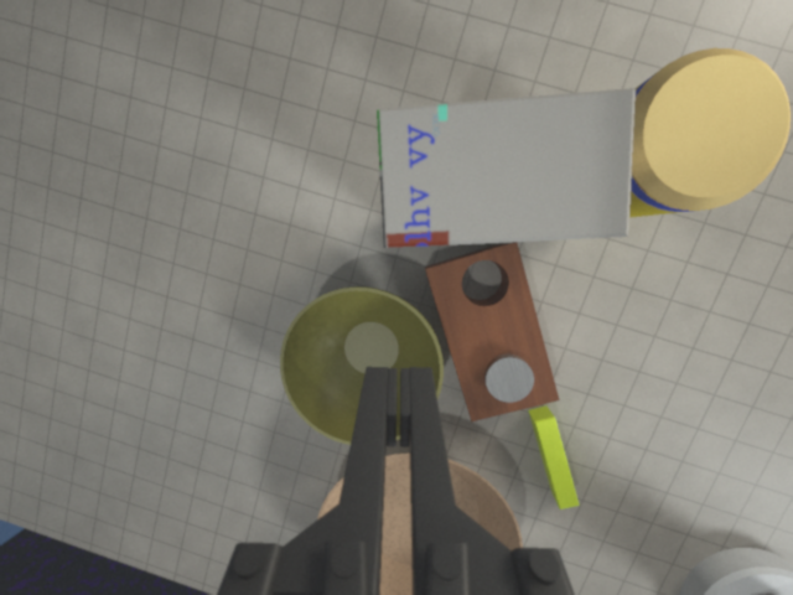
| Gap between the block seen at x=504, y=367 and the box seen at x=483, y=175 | 0.5 centimeters |
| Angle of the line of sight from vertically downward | 10 deg |
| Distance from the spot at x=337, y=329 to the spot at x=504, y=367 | 12.3 centimeters |
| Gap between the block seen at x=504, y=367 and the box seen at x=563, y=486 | 1.5 centimeters |
